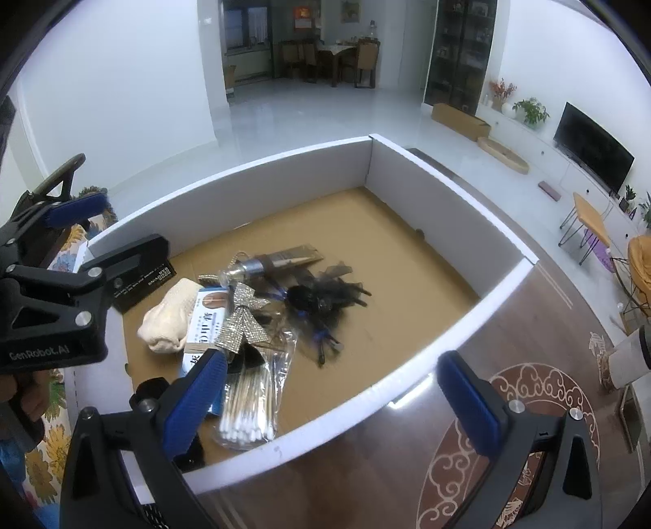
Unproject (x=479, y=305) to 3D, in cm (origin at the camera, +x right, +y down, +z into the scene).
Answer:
(13.2, 2.4, 19.2)

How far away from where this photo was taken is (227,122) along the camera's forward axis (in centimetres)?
222.8

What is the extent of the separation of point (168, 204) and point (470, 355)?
0.442 metres

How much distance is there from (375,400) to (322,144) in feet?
1.186

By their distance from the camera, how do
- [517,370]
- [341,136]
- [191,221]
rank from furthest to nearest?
[341,136] > [191,221] > [517,370]

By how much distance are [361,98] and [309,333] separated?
3.651 metres

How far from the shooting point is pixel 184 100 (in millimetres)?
1297

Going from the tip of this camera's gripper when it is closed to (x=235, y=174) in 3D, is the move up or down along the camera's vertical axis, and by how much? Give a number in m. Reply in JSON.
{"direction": "up", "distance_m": 0.179}

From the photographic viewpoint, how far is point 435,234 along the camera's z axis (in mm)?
350

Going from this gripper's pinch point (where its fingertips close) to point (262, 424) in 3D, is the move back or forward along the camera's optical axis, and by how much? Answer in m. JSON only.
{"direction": "forward", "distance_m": 0.077}

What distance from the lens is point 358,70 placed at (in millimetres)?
3065

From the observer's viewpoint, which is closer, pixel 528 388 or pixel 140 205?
pixel 528 388

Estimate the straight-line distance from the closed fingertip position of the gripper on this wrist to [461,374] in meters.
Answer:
0.068

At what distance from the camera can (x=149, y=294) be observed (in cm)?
30.4

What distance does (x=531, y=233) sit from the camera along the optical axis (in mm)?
1265

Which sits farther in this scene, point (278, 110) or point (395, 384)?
point (278, 110)

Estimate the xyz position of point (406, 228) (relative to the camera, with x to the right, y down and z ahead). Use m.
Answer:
(0.126, -0.082, 0.392)

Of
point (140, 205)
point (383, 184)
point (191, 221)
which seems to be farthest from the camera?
point (140, 205)

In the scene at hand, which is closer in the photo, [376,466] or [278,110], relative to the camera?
[376,466]

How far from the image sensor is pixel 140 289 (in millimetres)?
289

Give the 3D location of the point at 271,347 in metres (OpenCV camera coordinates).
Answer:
(-0.063, 0.076, 0.262)

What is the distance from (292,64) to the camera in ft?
11.123

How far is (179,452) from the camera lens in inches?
2.25

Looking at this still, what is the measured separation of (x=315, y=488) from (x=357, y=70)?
4.654 m

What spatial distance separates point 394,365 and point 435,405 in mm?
70

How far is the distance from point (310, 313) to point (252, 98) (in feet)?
12.657

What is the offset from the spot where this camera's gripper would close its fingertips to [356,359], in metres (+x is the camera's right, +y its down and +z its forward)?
(0.029, 0.053, 0.134)
